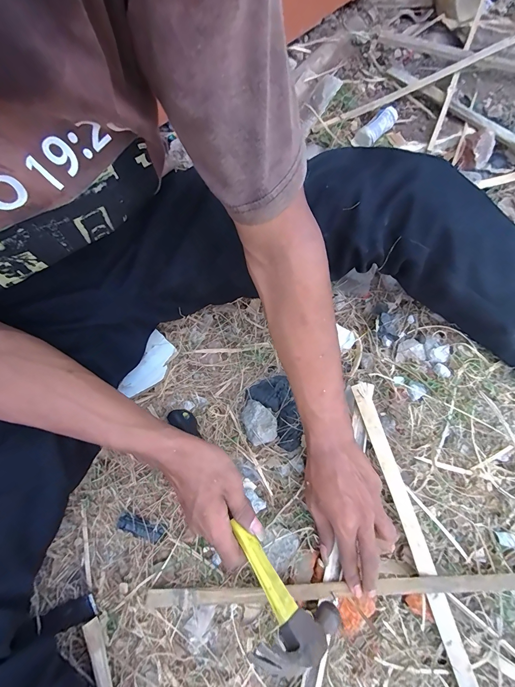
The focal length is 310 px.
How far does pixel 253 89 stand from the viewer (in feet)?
0.606

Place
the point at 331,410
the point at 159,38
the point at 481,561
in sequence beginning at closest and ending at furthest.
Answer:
the point at 159,38 < the point at 331,410 < the point at 481,561

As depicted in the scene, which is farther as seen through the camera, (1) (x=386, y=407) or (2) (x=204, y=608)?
(1) (x=386, y=407)

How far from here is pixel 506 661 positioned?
13.19 inches

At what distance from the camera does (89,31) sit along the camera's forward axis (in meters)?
0.163

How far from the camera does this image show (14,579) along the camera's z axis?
0.885ft

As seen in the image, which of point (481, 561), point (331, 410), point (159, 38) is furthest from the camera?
point (481, 561)

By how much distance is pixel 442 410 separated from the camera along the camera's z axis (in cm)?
41.9

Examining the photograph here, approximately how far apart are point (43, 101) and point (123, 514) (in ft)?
1.315

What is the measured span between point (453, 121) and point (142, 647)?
36.59 inches

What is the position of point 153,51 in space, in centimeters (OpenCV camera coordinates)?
(-6.0, -16.6, 17.8)

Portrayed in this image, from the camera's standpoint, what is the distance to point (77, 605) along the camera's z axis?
348 millimetres

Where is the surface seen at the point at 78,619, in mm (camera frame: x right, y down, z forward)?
(-196, 302, 342)

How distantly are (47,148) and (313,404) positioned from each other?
0.301 metres

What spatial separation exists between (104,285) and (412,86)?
696 mm

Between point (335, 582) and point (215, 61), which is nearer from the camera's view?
point (215, 61)

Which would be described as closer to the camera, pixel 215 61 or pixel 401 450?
pixel 215 61

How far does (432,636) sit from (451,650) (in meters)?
0.018

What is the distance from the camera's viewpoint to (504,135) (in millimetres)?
555

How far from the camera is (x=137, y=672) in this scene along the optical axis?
1.090 ft

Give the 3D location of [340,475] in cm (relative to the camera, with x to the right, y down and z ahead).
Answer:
(9.1, 14.5, 34.1)

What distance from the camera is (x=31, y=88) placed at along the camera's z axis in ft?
0.544

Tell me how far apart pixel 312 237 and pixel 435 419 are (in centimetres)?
31.3
